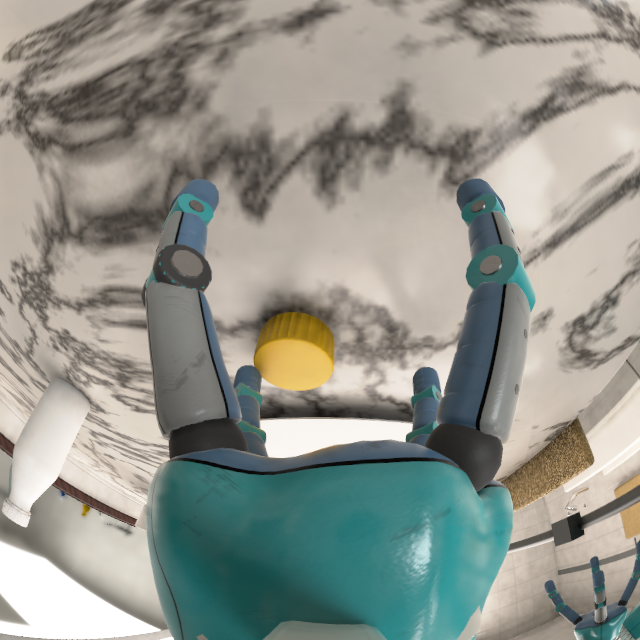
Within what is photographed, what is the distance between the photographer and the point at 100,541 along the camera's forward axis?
30.98 inches

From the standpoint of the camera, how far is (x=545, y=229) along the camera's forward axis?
113 mm

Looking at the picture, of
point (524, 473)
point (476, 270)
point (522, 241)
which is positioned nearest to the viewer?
point (476, 270)

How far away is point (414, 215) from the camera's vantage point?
119 millimetres

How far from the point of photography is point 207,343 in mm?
54

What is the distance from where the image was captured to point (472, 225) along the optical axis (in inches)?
2.80

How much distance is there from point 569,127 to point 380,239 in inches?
4.75

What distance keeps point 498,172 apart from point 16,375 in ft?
2.236

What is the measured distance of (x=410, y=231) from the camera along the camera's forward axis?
0.124 m

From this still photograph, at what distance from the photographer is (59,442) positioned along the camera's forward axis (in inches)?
8.18

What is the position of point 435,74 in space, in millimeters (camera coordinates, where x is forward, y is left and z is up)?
(76, -46, 99)

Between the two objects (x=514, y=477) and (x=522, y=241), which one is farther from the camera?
(x=514, y=477)

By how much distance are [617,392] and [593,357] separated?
2608 millimetres

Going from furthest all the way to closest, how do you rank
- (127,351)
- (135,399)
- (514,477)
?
1. (514,477)
2. (135,399)
3. (127,351)

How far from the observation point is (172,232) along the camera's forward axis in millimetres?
66

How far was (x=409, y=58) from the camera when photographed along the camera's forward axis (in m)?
0.073

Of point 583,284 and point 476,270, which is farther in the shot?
point 583,284

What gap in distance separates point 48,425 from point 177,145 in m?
0.338

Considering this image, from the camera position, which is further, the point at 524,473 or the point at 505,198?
the point at 524,473

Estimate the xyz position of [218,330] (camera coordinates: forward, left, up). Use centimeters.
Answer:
(17.3, 6.5, -0.7)

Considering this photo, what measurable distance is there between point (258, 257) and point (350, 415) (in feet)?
0.512

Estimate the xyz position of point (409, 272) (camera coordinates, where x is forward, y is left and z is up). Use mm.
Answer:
(139, -46, 24)

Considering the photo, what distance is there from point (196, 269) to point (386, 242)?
3.70 inches
